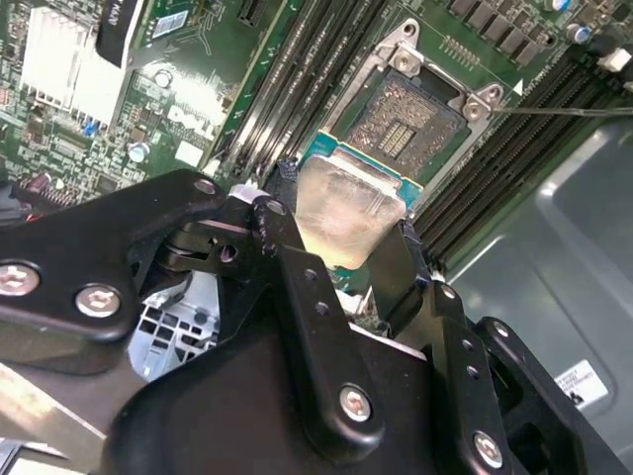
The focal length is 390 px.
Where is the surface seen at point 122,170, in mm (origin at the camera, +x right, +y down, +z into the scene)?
(-113, -38, 229)

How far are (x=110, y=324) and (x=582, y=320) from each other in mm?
195

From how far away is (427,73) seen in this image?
0.640 feet

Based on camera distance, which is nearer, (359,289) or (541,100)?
(541,100)

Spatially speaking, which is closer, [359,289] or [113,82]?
[113,82]

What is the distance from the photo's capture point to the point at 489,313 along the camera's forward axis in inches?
8.92

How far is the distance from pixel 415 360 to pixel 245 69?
0.166 m

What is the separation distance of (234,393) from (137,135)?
190 mm

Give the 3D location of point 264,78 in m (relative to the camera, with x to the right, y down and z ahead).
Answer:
(-0.025, -0.078, 0.193)

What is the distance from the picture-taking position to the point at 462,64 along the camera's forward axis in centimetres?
19.4

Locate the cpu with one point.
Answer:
(346, 212)

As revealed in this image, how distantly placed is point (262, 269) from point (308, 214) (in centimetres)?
5.5

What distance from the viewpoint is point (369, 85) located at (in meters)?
0.199

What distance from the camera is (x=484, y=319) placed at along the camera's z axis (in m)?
0.114

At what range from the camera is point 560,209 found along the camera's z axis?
0.712ft

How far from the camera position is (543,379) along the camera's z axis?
3.87 inches

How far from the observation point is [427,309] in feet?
0.362
